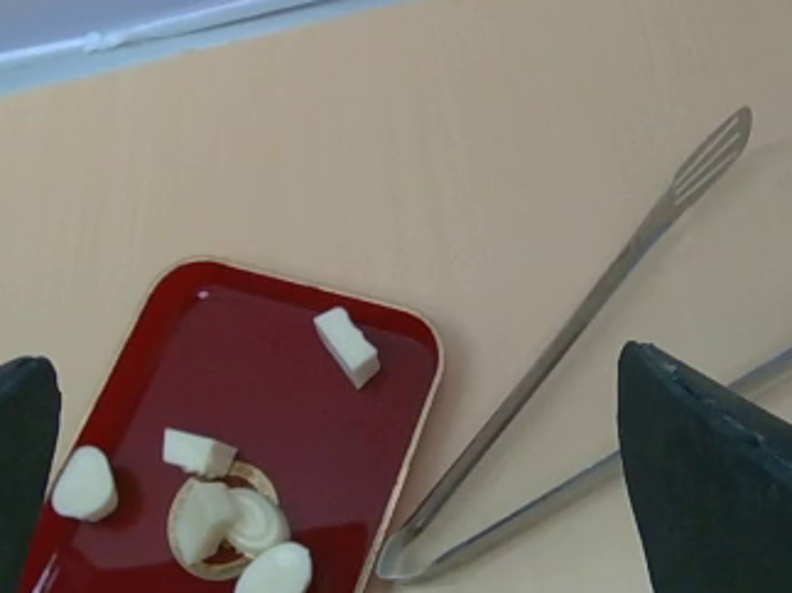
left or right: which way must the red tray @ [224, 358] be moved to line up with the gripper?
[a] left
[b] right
b
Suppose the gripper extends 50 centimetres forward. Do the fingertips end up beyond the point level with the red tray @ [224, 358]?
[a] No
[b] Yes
b
